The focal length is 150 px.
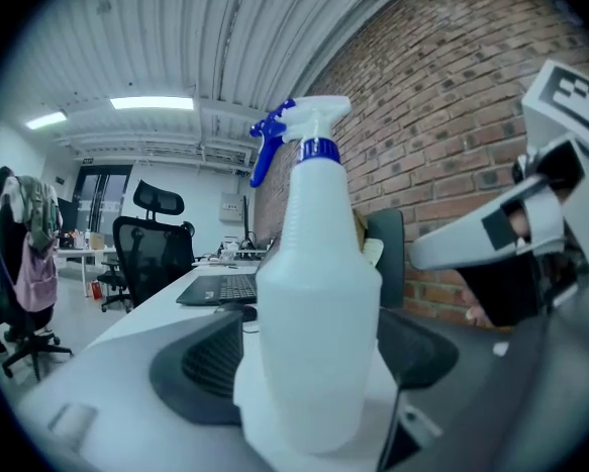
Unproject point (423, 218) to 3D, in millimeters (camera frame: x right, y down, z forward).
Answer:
(378, -51, 359)

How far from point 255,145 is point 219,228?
5.352ft

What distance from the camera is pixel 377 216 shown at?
36.3 centimetres

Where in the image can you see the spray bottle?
[321, 229]

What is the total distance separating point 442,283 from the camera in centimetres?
29.2

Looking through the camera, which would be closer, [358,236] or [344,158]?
[358,236]

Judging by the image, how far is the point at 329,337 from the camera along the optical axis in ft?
0.141

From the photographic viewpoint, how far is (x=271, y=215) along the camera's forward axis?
1.822m

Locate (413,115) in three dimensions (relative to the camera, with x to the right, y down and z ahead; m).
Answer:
(0.406, -0.427, 0.357)

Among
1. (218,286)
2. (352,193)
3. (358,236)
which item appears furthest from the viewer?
(352,193)

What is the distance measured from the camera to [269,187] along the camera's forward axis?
2.053 metres

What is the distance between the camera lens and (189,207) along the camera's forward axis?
8.363ft

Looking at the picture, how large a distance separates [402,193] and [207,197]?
10.162 ft

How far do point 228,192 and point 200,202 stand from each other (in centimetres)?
57.4

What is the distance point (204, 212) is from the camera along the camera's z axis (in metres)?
2.665

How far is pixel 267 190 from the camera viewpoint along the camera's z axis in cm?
214.1

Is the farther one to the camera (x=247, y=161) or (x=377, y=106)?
(x=247, y=161)

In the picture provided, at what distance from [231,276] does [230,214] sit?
8.074 ft
